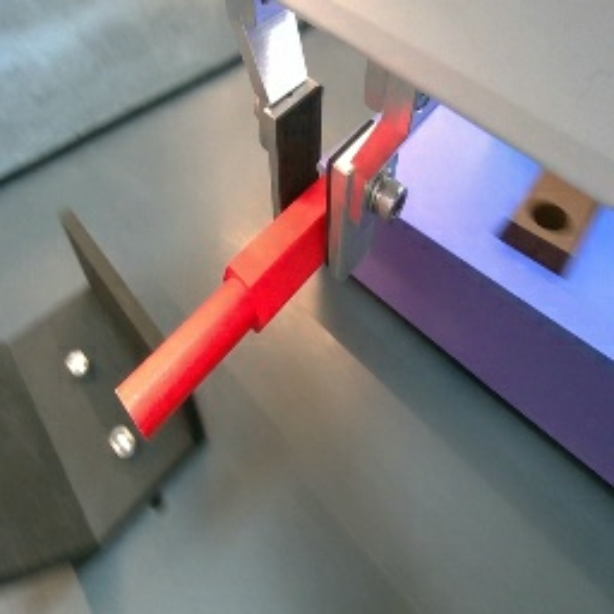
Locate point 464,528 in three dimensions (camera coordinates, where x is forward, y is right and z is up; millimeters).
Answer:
(167, 74, -75)

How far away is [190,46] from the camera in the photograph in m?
0.396

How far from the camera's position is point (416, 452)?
7.34 inches

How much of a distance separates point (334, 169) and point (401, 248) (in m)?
0.093

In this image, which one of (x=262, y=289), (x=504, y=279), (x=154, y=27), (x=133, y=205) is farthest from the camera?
(x=154, y=27)

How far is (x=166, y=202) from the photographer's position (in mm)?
295

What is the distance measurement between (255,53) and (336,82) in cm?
30.0

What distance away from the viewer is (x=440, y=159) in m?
0.223

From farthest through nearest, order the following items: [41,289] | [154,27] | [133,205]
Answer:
[154,27]
[133,205]
[41,289]

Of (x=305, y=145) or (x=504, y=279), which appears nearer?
(x=305, y=145)

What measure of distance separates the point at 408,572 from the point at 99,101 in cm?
37.7

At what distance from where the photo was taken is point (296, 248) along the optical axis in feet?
0.458

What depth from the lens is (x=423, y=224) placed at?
0.192 metres

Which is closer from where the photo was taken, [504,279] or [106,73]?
[504,279]

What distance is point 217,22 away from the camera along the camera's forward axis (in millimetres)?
413

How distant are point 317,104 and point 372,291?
0.387ft

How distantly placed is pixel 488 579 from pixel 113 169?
1.116 ft

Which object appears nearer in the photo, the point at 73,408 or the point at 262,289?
the point at 262,289

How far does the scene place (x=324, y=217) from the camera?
0.473 feet

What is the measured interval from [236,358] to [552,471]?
16.8 centimetres

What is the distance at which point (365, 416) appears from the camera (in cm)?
19.7

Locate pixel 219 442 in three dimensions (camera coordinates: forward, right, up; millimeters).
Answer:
(191, -41, -52)

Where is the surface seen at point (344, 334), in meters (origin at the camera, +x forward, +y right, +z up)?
(0.225, 0.026, -0.013)
